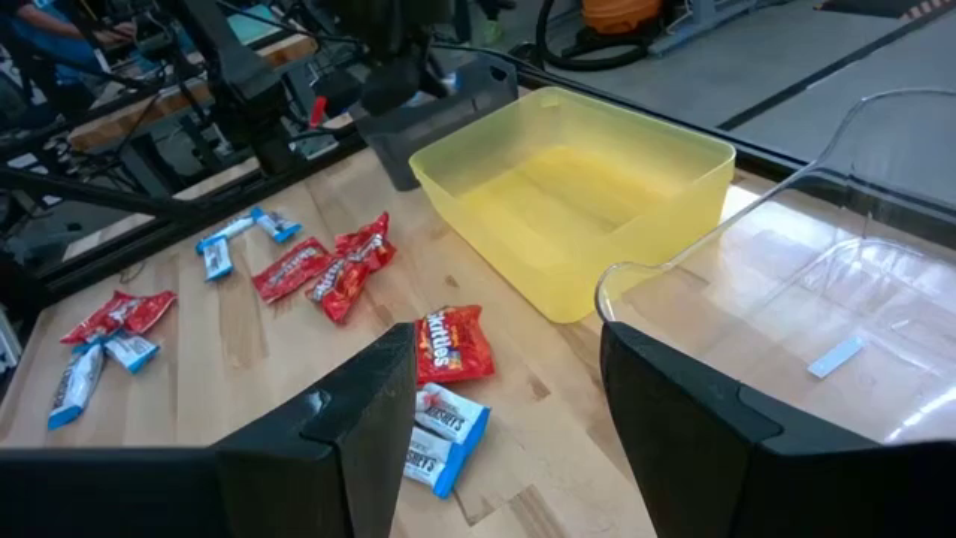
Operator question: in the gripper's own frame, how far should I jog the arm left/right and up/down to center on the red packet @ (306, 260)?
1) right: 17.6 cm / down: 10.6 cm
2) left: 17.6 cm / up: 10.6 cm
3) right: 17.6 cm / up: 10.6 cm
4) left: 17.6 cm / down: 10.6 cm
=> 4) left: 17.6 cm / down: 10.6 cm
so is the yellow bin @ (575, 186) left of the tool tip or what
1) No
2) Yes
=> 1) No
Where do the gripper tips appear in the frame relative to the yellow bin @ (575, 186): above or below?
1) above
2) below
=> 2) below
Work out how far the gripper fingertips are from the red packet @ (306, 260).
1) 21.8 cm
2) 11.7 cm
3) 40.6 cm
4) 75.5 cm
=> 3) 40.6 cm
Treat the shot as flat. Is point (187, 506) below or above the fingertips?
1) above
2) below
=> 2) below
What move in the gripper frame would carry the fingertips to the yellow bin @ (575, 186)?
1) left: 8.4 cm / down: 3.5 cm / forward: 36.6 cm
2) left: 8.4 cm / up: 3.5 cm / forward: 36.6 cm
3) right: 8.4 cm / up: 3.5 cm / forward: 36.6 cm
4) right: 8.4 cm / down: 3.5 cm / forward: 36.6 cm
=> 4) right: 8.4 cm / down: 3.5 cm / forward: 36.6 cm
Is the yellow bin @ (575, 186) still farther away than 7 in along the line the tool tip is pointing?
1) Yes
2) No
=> 1) Yes
